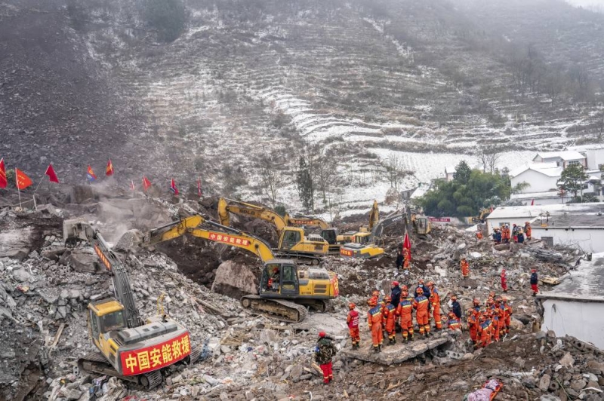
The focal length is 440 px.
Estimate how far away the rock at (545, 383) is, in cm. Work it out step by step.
Edges: (547, 373), (542, 391)
Actual span ≈ 27.0 cm
Span in the image = sqrt((547 - 542)^2 + (391 - 373)^2) = 19 px
Distance from the camera = focal length * actual span / span in the image = 440 * 27.0 / 19 = 625.3 cm
